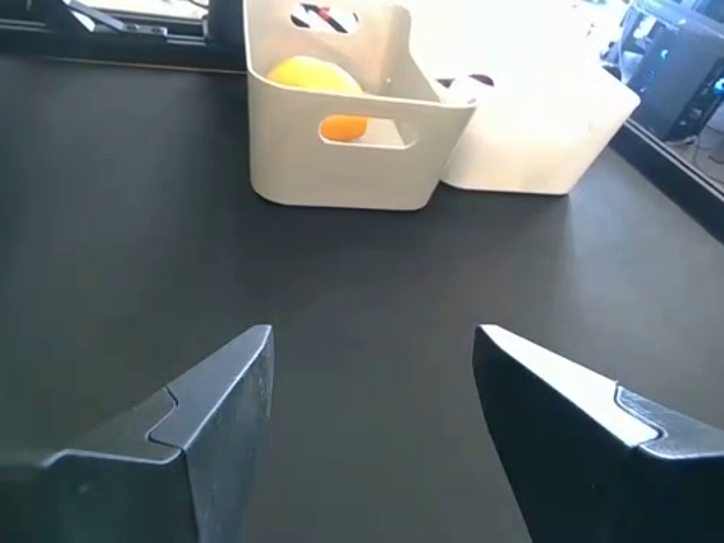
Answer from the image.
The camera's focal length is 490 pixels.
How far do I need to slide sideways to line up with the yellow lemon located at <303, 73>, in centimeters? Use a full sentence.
The lateral offset of the yellow lemon located at <303, 73> from the gripper fingertips is 4 cm to the left.
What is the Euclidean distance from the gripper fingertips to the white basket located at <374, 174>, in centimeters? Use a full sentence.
The separation between the fingertips and the white basket located at <374, 174> measures 21 cm.
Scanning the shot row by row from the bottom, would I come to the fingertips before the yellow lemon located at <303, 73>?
Yes.
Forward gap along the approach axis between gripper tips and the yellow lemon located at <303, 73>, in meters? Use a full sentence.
In the pointing direction, the distance still to close between the jaws and the yellow lemon located at <303, 73> is 0.26 m.
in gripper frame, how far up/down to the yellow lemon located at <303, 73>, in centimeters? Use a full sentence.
The up/down offset of the yellow lemon located at <303, 73> from the tool axis, in the gripper's frame, is 7 cm up.
